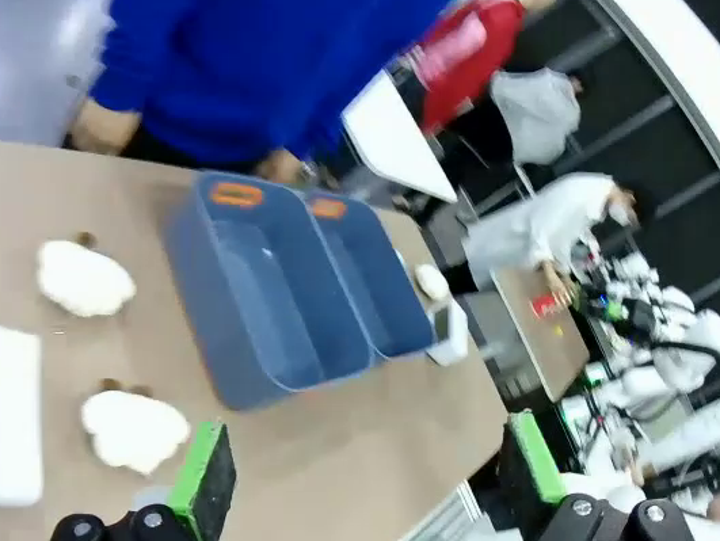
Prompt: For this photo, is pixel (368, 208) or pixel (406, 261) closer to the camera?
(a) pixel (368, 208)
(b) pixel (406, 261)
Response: (a)

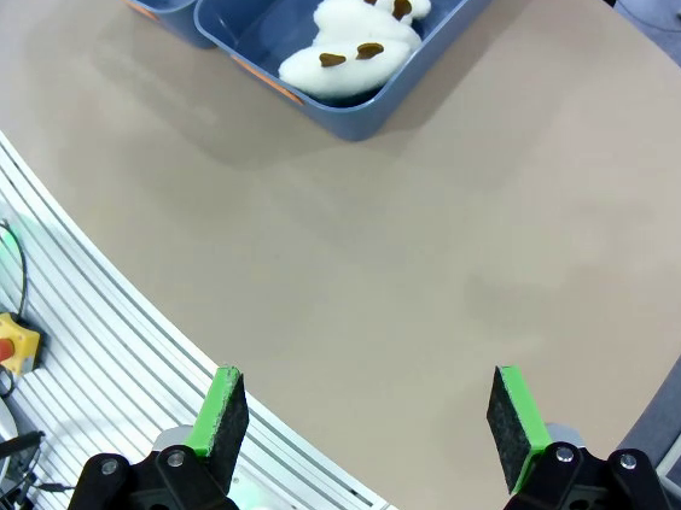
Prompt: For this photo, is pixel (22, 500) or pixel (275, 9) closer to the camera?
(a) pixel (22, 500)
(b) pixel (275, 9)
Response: (b)

